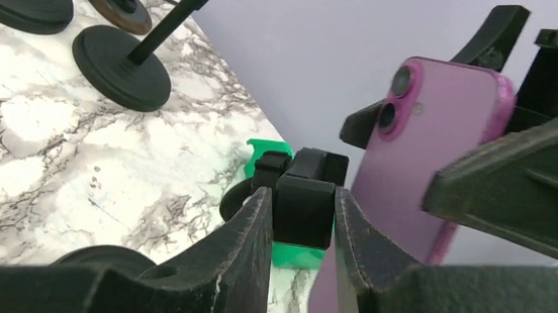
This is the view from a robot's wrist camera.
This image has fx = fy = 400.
<question>Is the closest approach of the TCP's axis to the phone at (445, 107) within 2.9 centimetres?</question>
<answer>no</answer>
<question>How far left or right of the fingertips is the black clamp mount at (33, 3)? Give it in cm. Tell me briefly.</question>
<answer>Maybe 26.9 centimetres to the left.</answer>
<question>how far do I still have to push forward to be even with the stand at (123, 69)
Give it in cm. Tell me briefly.</question>
<answer>Roughly 25.5 centimetres ahead of the tips.</answer>
<question>The phone at (445, 107) — how far ahead of the fingertips along the approach axis? Give it in cm. Tell me briefly.</question>
<answer>About 2.7 centimetres along the axis.</answer>
<question>How far does the black clamp mount at (33, 3) lie from the point of view of this shot? Give it in cm. Tell me briefly.</question>
<answer>37.5 centimetres or so.</answer>
<question>How far left/right must the TCP travel to sit in line with the stand at (123, 69)? Give it in cm. Tell me briefly.</question>
<answer>20.6 centimetres to the left.</answer>
